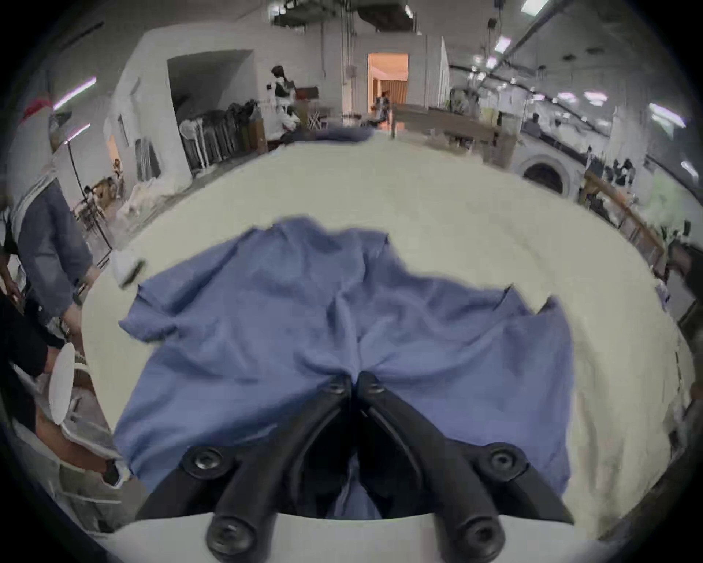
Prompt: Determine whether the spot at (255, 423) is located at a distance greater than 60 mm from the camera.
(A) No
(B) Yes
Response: (B) Yes

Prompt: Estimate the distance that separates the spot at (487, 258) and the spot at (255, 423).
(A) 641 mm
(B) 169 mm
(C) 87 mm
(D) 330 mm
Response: (D) 330 mm

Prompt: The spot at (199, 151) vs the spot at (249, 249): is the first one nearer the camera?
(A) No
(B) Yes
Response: (A) No

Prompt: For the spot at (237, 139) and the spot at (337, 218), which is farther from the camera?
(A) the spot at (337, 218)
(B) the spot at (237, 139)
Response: (B) the spot at (237, 139)

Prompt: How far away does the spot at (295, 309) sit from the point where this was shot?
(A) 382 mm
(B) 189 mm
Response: (B) 189 mm

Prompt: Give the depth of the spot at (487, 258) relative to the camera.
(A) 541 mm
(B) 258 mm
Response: (B) 258 mm

